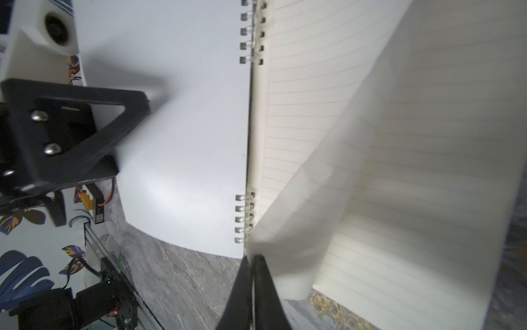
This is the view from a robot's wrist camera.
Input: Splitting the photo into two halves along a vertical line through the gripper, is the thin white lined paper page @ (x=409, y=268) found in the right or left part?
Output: Right.
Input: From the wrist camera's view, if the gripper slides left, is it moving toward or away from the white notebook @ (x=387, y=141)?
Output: Away from.
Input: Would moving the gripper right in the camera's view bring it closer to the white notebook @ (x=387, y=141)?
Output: Yes.
